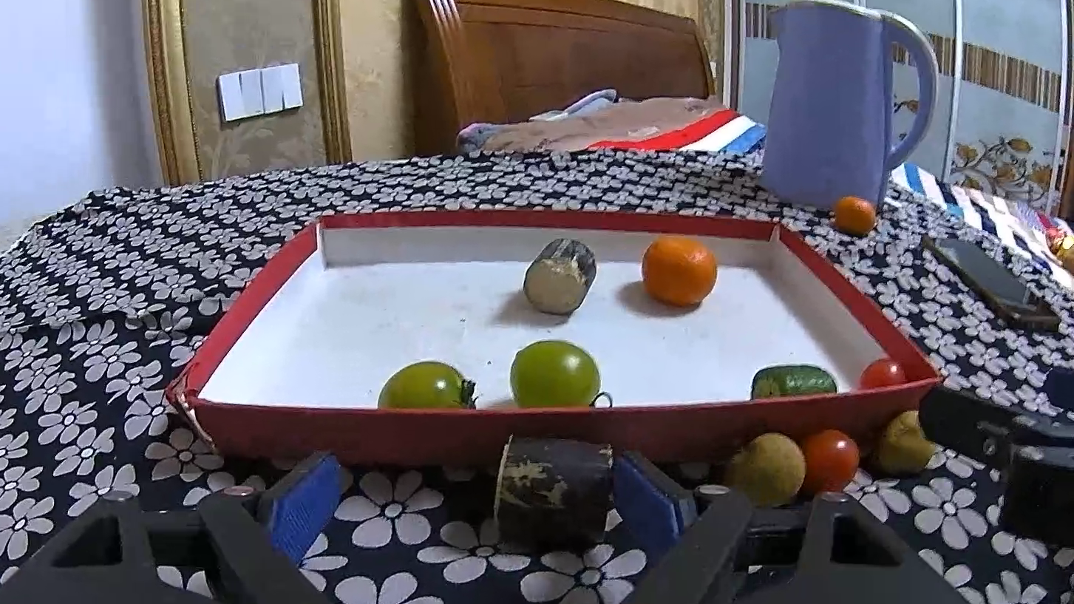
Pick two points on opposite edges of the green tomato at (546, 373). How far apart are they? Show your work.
Real span: about 3.4 cm
Edges: (510, 374), (598, 372)
Span in pixels = sqrt((598 - 510)^2 + (374 - 372)^2) = 88 px
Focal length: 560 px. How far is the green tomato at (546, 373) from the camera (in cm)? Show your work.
Depth = focal length * real span / span in pixels = 560 * 3.4 / 88 = 21.6 cm
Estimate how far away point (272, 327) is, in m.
0.274
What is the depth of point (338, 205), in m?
0.509
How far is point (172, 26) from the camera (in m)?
0.748
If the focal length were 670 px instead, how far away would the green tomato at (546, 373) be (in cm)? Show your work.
Depth = focal length * real span / span in pixels = 670 * 3.4 / 88 = 25.9 cm
